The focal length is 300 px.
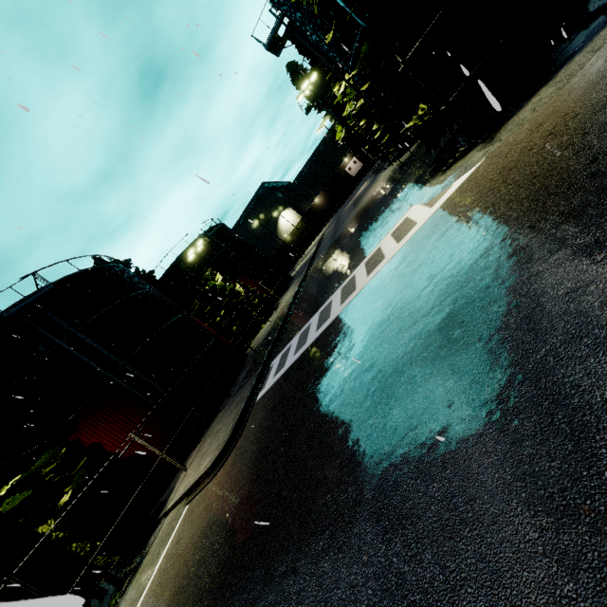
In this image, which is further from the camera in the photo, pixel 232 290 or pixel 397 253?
pixel 232 290

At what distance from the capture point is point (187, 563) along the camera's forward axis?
7.10 meters

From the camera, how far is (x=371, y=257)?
1152 centimetres

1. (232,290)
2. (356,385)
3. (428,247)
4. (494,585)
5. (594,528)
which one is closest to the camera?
(594,528)

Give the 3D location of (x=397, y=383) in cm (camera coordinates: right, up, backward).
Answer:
(145, -123, -465)

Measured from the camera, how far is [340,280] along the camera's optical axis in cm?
1359

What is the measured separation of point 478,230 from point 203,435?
15934 millimetres

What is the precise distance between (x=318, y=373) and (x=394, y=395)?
3674 millimetres

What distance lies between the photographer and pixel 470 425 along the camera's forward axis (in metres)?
3.09

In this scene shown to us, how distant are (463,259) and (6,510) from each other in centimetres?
1524

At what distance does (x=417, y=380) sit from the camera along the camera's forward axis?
14.1ft

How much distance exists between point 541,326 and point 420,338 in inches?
75.1

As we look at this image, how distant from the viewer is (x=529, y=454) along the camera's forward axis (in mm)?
2451

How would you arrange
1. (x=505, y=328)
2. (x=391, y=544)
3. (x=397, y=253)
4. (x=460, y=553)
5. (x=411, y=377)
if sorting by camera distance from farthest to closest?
(x=397, y=253), (x=411, y=377), (x=505, y=328), (x=391, y=544), (x=460, y=553)

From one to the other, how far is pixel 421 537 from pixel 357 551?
0.89 m

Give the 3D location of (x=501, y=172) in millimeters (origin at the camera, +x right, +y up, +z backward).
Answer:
(4253, 2825, -6527)

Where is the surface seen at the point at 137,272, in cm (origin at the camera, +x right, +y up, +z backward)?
(-1671, 311, -3064)

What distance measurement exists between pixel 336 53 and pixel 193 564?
74.1 ft

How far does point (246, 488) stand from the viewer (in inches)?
277

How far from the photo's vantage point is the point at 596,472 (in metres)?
2.04

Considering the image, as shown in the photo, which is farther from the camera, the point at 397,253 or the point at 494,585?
the point at 397,253

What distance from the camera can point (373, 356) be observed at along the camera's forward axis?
597 centimetres

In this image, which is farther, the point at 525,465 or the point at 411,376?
the point at 411,376
